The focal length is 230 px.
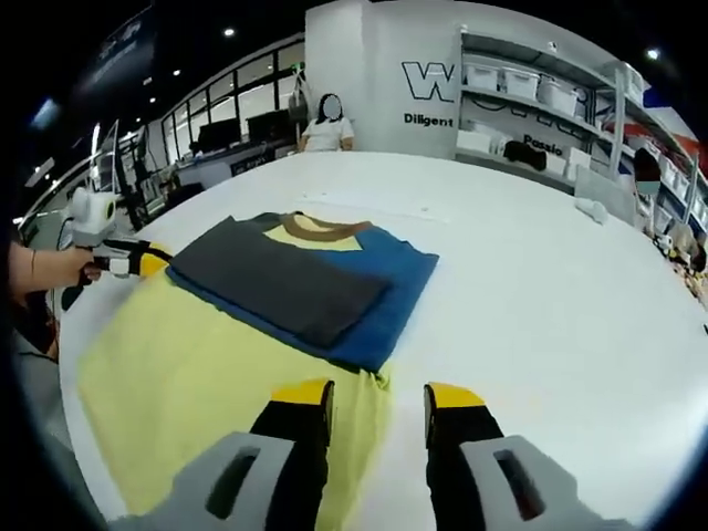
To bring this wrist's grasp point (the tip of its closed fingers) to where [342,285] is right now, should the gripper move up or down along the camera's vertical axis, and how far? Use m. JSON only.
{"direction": "up", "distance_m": 0.048}

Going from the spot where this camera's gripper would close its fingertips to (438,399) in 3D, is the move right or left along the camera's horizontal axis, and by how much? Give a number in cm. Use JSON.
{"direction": "right", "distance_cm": 1.8}

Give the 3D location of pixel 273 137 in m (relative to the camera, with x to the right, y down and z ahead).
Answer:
(-0.974, -1.468, 1.975)

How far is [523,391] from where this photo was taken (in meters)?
0.128

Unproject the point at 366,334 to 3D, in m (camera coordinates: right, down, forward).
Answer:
(0.000, 0.041, 0.169)

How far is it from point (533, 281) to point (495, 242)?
0.283 feet

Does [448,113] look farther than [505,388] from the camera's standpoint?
Yes

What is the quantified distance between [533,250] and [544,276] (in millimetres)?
62

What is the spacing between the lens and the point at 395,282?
0.703 feet

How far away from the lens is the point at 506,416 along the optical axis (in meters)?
0.116

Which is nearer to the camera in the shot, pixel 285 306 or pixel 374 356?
pixel 374 356

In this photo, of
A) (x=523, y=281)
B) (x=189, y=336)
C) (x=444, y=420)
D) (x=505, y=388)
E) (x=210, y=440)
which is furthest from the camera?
(x=523, y=281)

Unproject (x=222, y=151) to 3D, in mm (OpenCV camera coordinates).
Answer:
(-1657, -1464, 2011)

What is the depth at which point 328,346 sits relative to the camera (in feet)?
0.536

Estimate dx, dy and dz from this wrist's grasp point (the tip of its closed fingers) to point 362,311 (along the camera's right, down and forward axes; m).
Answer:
(-0.015, -0.029, 0.061)

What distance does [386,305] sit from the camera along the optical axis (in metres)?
0.192

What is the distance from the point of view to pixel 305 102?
186.7cm

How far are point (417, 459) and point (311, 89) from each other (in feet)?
8.939

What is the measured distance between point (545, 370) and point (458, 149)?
6.127 ft

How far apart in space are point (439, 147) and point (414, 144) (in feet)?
0.896

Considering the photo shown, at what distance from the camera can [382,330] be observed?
0.171 m

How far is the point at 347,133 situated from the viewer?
1.863 meters

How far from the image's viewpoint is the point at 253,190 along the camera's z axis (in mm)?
511

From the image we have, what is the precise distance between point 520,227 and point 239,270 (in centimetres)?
42.5

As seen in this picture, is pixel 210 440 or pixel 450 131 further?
pixel 450 131

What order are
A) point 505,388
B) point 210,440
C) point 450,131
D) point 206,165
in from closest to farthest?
point 210,440, point 505,388, point 206,165, point 450,131

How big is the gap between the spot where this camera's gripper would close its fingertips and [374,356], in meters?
0.025
